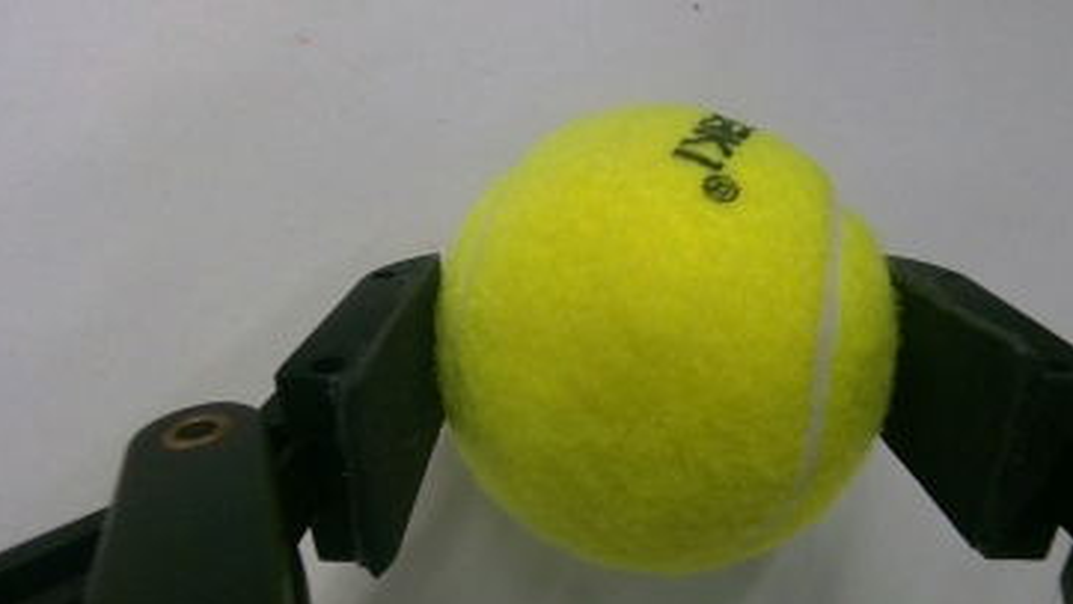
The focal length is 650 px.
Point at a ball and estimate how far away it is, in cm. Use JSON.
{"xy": [661, 334], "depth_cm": 6.1}
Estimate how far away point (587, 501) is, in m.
0.068
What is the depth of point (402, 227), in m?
0.140
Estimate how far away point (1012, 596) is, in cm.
13.6
